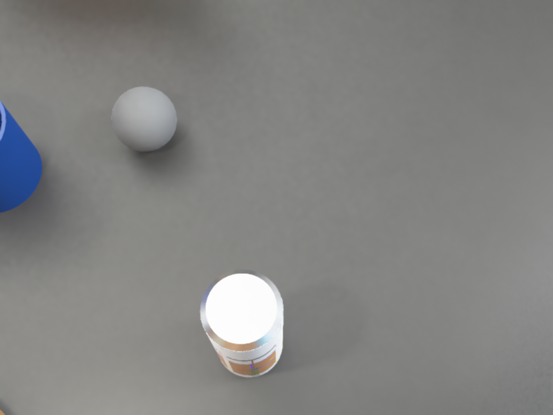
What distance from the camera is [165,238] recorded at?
587mm

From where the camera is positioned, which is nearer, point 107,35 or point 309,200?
point 309,200

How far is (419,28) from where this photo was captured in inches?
26.17

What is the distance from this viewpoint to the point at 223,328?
424mm

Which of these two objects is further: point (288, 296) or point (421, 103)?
point (421, 103)

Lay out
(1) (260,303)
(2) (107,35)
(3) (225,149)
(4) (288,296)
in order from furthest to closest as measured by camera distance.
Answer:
(2) (107,35)
(3) (225,149)
(4) (288,296)
(1) (260,303)

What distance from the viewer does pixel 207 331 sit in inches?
16.78

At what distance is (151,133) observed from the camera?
0.575 metres

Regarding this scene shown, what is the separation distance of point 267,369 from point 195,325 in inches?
2.85

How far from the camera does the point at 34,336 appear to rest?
0.556m

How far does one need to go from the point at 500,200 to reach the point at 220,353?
0.956 feet

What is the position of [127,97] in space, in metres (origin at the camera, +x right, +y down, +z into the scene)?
(-0.127, -0.093, 0.575)

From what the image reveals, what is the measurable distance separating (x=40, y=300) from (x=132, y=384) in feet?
0.351

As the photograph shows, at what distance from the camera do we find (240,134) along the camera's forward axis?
62.3 centimetres

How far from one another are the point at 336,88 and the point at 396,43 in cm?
7.8

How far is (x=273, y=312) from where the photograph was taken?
0.427 m

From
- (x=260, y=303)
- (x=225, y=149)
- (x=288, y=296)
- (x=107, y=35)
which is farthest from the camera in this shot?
(x=107, y=35)

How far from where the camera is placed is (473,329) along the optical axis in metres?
0.557

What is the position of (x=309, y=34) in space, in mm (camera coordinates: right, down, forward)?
(32, -170, 663)

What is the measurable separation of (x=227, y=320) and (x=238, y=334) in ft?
0.036

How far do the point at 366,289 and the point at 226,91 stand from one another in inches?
8.97

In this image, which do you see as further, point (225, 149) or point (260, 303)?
point (225, 149)

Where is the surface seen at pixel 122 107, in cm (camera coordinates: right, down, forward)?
(-13.0, -8.5, 57.3)
